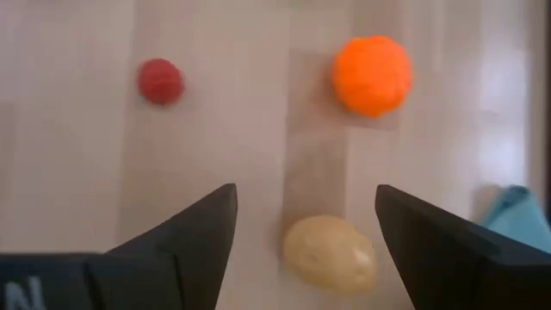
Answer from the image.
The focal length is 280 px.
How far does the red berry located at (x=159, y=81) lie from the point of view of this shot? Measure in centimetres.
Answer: 13.7 cm
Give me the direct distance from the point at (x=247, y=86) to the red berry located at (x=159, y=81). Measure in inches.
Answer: 2.2 in
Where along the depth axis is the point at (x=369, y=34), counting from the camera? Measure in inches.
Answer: 8.5 in
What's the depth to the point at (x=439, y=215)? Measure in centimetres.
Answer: 7.6 cm
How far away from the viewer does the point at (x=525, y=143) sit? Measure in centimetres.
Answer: 27.9 cm
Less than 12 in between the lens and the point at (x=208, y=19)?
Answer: Yes
